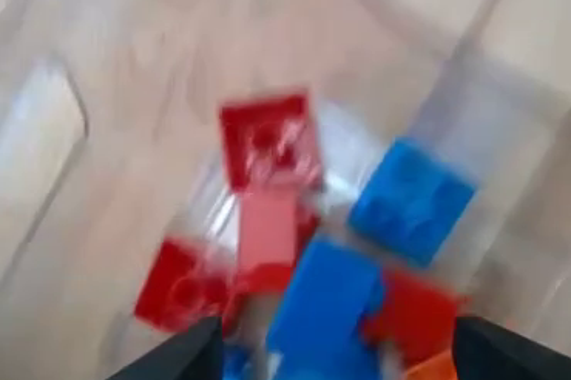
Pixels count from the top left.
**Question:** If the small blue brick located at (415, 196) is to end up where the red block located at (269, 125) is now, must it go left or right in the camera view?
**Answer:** Left

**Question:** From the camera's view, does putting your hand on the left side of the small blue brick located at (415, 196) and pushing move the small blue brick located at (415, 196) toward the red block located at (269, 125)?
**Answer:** No

